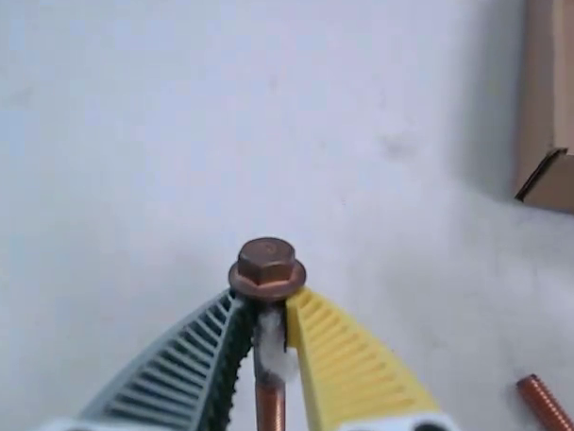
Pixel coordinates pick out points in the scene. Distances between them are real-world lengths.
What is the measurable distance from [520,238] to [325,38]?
0.155 m

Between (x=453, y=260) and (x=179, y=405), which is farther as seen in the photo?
(x=453, y=260)

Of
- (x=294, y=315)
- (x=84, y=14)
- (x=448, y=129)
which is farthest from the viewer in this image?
(x=84, y=14)

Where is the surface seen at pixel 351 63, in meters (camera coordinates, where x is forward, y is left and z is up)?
(0.246, -0.037, 0.087)

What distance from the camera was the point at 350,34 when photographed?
254 millimetres

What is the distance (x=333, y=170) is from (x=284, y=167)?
0.026 metres

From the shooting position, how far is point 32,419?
0.188 meters

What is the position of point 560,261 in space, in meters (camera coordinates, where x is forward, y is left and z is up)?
(0.188, -0.119, -0.020)

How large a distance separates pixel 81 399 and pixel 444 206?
188 millimetres

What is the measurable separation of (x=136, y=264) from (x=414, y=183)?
14.3cm

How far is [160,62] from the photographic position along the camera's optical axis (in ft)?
0.868

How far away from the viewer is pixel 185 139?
23.8 cm

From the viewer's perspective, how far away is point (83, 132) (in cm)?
25.0

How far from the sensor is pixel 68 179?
238mm

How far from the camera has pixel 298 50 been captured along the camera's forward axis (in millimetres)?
254

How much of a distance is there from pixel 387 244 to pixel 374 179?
0.115 feet

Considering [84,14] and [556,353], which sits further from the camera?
[84,14]

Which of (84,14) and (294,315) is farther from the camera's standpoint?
(84,14)

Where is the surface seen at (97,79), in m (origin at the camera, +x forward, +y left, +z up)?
(0.266, 0.118, 0.084)

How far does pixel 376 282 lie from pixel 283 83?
12.6 centimetres

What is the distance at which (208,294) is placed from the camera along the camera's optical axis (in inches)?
7.87

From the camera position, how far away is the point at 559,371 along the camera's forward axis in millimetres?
171

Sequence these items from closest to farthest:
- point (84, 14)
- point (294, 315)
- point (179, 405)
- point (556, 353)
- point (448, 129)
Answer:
1. point (179, 405)
2. point (294, 315)
3. point (556, 353)
4. point (448, 129)
5. point (84, 14)
